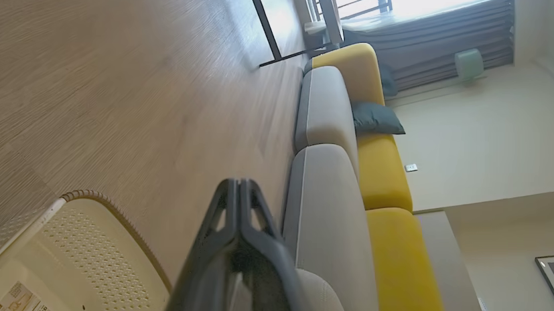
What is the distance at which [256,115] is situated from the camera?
5.126 ft

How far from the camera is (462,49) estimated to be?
3323mm

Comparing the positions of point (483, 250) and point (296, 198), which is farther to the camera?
point (483, 250)

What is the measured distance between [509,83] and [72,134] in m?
3.649

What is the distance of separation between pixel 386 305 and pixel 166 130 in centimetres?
135.1

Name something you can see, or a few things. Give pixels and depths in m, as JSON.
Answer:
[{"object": "seat", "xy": [324, 218], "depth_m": 1.460}]

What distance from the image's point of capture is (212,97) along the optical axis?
1.156 metres

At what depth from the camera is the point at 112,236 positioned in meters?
0.475

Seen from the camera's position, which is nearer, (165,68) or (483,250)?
(165,68)

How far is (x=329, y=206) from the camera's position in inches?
59.19

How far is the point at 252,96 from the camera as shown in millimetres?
1558

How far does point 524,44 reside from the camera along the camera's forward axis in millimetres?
3211

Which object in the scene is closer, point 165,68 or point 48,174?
point 48,174

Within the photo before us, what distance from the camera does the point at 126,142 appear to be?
70.8 cm

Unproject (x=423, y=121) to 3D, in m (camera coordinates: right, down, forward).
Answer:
(1.344, -0.321, 3.148)

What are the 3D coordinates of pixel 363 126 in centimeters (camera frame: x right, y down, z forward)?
(68.8, -23.5, 270.6)

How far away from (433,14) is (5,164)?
3583 millimetres

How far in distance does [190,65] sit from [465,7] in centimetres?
308.5
